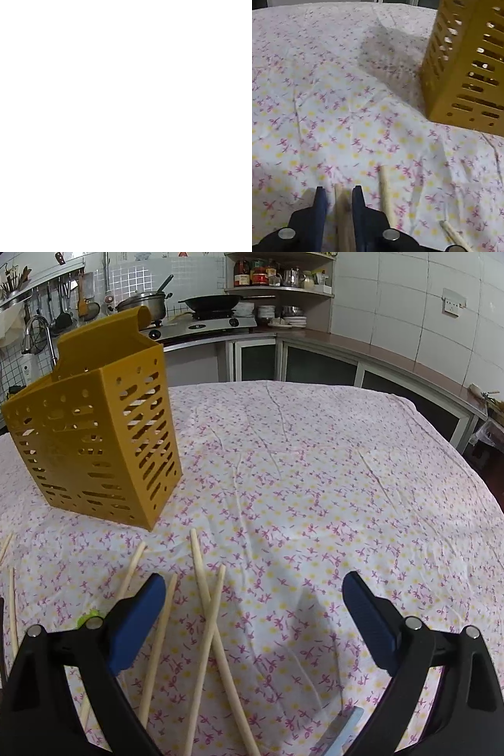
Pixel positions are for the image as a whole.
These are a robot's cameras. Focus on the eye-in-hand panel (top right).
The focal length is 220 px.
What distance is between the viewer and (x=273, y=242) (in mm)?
65

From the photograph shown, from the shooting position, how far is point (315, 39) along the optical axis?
0.762 ft

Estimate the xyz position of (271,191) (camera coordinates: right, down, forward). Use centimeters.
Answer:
(-6.4, 4.0, 11.6)

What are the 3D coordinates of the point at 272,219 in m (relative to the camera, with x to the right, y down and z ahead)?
(-0.059, 0.054, 0.105)

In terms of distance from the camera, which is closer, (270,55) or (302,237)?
(302,237)

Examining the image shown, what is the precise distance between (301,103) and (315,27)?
0.474ft

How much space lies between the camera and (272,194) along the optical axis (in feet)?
0.38

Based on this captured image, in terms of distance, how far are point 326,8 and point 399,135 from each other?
26.2 cm

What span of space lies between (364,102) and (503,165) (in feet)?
0.43

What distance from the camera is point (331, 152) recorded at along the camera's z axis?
0.466 ft

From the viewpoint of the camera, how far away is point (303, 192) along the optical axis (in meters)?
0.12

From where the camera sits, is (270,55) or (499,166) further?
(270,55)

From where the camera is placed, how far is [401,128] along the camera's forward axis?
0.545ft

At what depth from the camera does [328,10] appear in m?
0.30

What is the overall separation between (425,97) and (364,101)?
58 mm

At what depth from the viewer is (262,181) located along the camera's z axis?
11.8 cm
